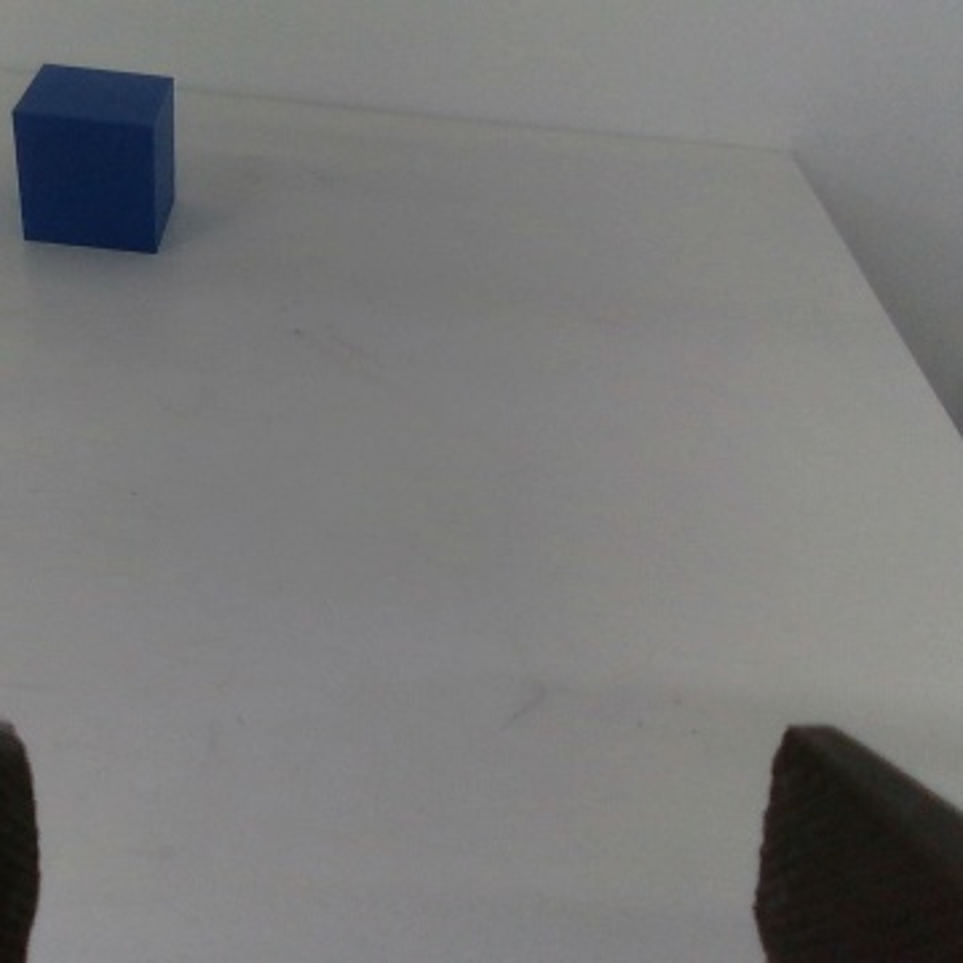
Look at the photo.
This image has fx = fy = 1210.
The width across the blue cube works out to 5.8 cm.
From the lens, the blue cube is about 44.1 cm away.
